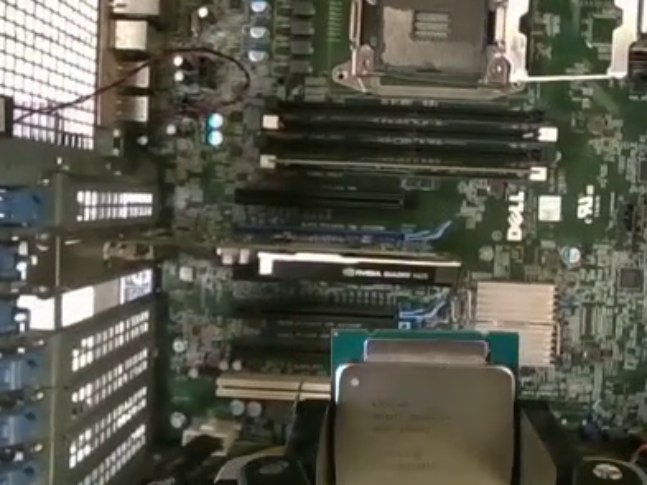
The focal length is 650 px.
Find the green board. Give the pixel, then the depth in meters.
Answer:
(618, 201), 0.340 meters

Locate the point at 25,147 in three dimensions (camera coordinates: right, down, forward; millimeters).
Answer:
(-117, -38, 263)

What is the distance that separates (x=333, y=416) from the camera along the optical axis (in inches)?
6.21

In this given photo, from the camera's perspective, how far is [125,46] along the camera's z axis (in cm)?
32.8

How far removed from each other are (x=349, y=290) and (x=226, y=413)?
0.314 feet

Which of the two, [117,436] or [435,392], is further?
[117,436]

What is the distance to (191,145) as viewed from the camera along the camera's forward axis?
1.173ft

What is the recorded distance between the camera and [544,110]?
33.9 centimetres

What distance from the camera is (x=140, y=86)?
13.47 inches

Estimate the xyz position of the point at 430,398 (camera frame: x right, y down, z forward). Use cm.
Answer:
(2.6, 3.7, 15.5)

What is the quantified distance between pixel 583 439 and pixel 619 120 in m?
0.174

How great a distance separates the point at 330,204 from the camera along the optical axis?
1.131 ft

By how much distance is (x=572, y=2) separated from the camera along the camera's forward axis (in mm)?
334

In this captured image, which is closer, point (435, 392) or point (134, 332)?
point (435, 392)

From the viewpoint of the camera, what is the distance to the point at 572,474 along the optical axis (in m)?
0.117

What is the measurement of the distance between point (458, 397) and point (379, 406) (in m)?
0.019

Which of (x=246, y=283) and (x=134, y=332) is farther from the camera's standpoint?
(x=246, y=283)

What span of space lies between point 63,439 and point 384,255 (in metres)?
0.149

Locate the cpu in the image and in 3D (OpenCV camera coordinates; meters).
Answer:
(420, 441), at (0.023, 0.048, 0.156)
